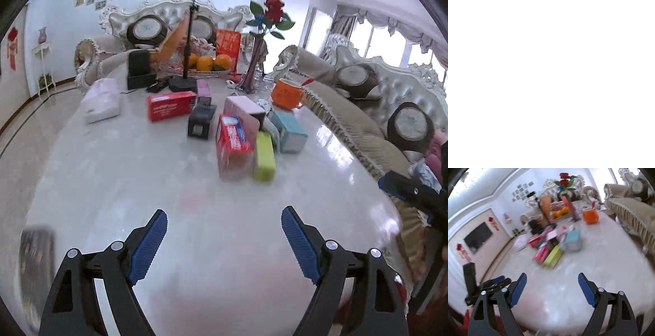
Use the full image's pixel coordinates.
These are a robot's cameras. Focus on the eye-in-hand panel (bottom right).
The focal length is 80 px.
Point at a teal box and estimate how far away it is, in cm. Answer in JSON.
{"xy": [572, 240], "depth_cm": 27.4}
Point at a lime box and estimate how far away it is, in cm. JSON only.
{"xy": [553, 256], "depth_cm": 28.4}
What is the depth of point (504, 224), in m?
2.896
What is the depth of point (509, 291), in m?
0.071
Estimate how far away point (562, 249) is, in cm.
31.6
